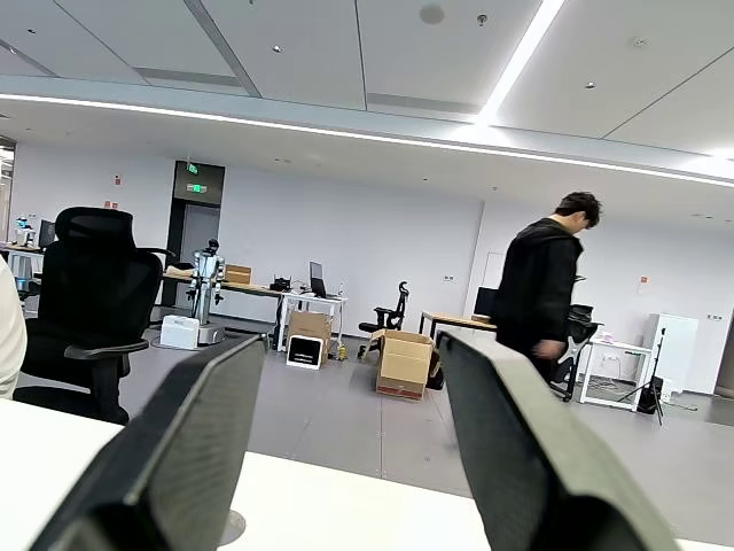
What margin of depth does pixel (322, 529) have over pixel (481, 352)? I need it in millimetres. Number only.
278
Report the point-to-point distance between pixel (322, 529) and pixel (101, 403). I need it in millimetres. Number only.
949
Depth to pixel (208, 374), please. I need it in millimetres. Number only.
69
